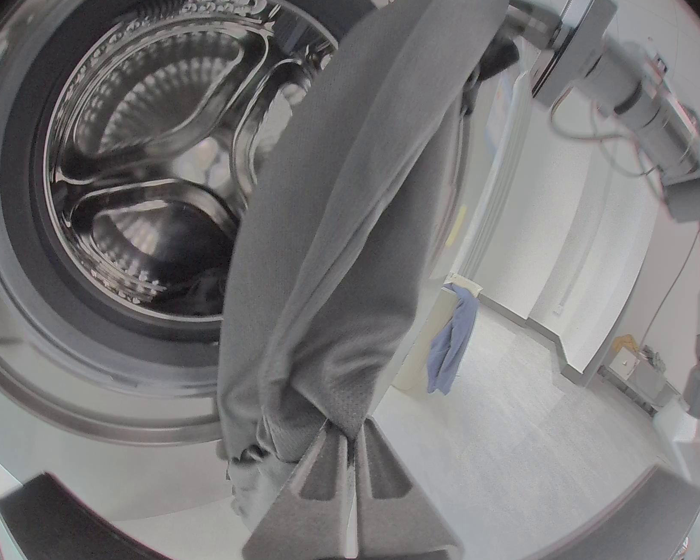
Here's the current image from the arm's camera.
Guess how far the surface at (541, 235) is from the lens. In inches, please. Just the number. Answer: 63.8
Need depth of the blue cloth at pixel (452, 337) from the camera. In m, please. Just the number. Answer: 0.501
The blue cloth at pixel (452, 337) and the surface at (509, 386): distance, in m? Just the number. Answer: 0.627
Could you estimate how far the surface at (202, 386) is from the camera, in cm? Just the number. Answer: 14.3
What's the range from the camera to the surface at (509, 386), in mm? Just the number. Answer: 784
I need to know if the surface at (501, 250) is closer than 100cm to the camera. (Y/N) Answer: N
